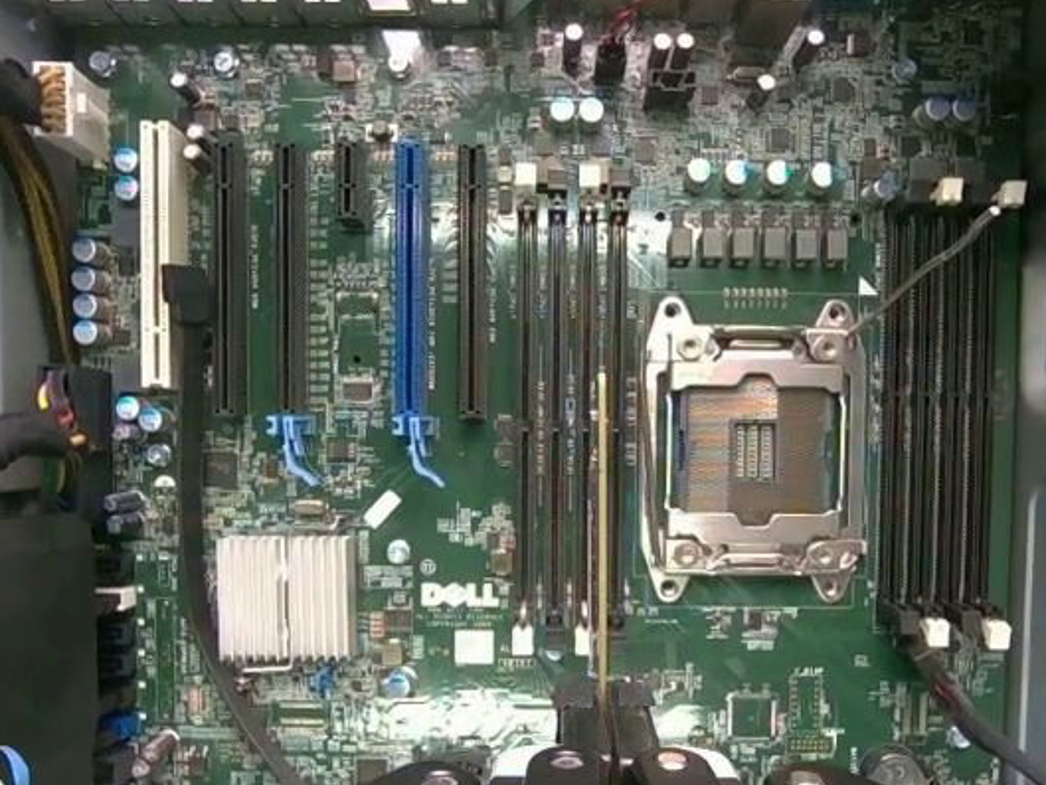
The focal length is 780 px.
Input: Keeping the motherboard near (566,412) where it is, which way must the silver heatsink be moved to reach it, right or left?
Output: right
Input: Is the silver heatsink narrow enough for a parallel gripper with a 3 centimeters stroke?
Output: no
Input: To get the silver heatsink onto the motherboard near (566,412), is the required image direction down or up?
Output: up
